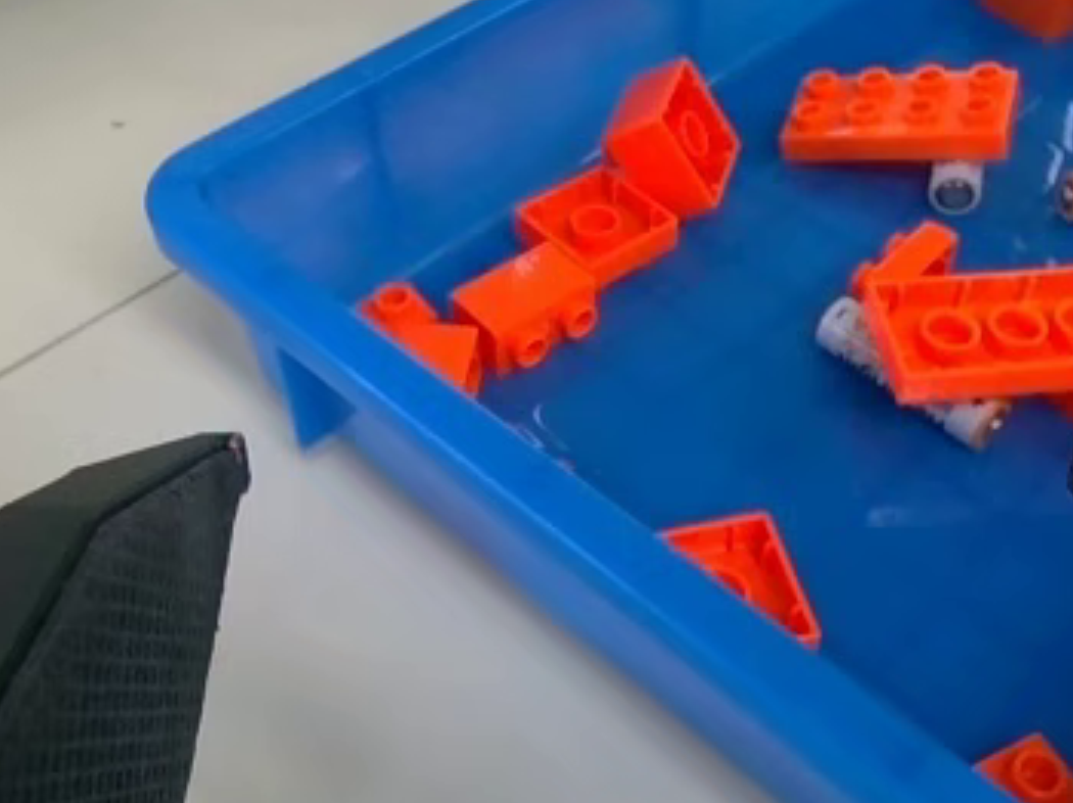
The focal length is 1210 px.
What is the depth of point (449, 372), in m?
0.26
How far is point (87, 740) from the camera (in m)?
0.07
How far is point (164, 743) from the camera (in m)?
0.08
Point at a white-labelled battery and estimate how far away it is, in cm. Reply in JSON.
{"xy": [970, 424], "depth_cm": 25.6}
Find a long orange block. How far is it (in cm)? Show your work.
Pixel: (936, 111)
Opposite edges: (792, 113), (1013, 113)
Apparent size = 1013 - 792 = 221 px
Physical size ≈ 5.7 cm
Distance = focal length * physical size / apparent size = 1210 * 5.7 / 221 = 31.2 cm
